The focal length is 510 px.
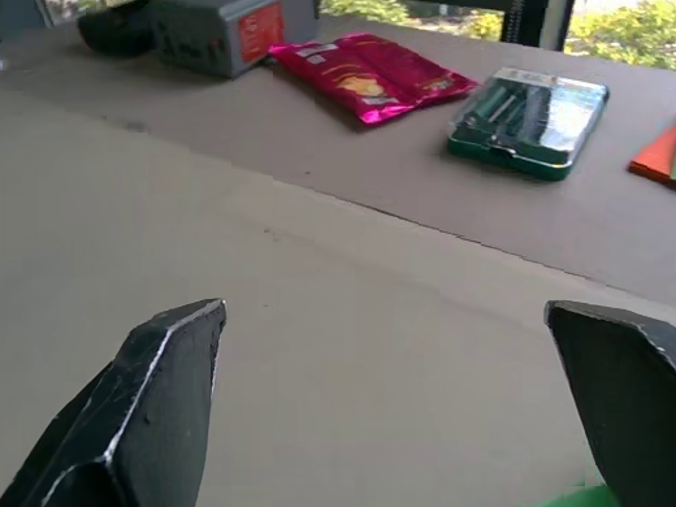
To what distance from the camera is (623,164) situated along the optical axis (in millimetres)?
393

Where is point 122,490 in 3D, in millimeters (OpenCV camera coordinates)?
(-25, 28, 61)

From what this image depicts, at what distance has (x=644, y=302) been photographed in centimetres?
28.3

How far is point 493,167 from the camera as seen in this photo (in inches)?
15.73

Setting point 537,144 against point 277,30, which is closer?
point 537,144

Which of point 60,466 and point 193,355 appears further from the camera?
point 193,355

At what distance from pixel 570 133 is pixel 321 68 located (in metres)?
0.257

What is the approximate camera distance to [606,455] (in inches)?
3.26

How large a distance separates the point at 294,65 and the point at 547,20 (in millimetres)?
486

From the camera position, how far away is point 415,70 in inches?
20.56

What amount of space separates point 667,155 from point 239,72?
0.414m

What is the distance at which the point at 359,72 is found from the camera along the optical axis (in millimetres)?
518

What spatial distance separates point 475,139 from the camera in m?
0.402

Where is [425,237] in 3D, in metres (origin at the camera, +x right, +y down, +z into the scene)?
(0.059, -0.011, 0.343)

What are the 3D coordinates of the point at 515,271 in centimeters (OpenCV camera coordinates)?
(11.0, 1.1, 31.2)

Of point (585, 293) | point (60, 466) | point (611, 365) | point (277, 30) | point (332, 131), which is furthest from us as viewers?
point (277, 30)

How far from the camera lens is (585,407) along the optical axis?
3.57 inches

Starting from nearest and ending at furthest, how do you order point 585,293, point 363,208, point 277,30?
1. point 585,293
2. point 363,208
3. point 277,30

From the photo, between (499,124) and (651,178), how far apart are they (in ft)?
0.405

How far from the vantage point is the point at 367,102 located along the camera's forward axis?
467 millimetres

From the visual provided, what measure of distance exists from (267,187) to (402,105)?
0.160m

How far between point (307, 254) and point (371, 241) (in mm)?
44

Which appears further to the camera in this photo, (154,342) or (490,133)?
(490,133)
